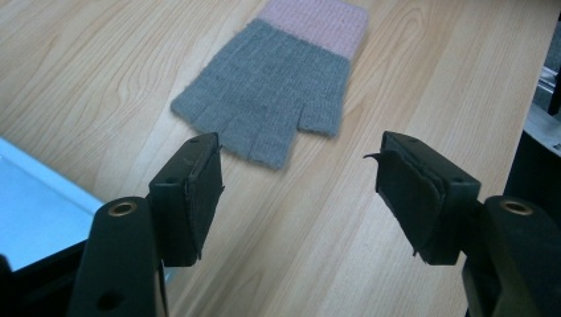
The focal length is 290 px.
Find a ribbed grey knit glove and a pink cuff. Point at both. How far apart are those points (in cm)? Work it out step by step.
Ribbed grey knit glove: pixel (265, 91), depth ≈ 21.0 cm
Pink cuff: pixel (326, 23), depth ≈ 22.6 cm
Offset in the image plane ≈ 7.5 cm
Depth offset = 22.6 − 21.0 = 1.6 cm
Straight-line distance = √(offset in the image plane² + depth offset²) = √(7.5² + 1.6²) = 7.7 cm
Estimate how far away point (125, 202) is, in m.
0.074
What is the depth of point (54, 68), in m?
0.216
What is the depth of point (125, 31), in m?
0.231
